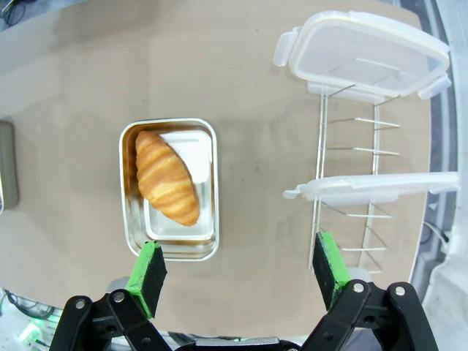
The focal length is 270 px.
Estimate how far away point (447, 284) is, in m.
1.12
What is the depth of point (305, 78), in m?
0.33
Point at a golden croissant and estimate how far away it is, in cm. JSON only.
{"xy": [164, 179], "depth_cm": 33.5}
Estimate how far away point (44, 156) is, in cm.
38.1
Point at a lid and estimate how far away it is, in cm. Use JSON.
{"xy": [376, 54], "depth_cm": 24.3}
